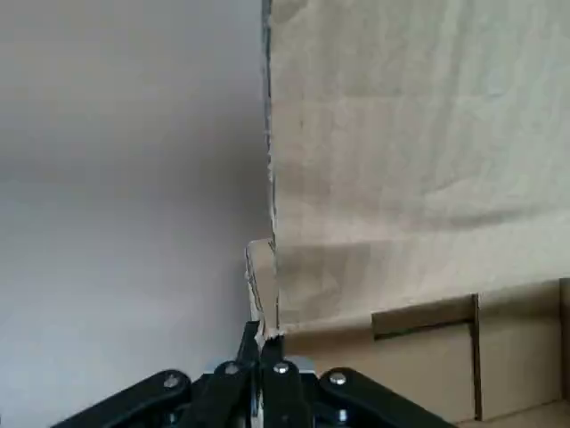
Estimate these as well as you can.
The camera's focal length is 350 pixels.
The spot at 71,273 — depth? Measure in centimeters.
37.4 centimeters
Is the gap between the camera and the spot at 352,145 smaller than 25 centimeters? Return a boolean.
true
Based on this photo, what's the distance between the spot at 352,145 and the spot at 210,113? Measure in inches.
10.8 inches
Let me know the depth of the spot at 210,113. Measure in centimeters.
36.3 centimeters
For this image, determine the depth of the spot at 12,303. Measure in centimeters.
37.5 centimeters
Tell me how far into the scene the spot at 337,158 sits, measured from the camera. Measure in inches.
4.8 inches
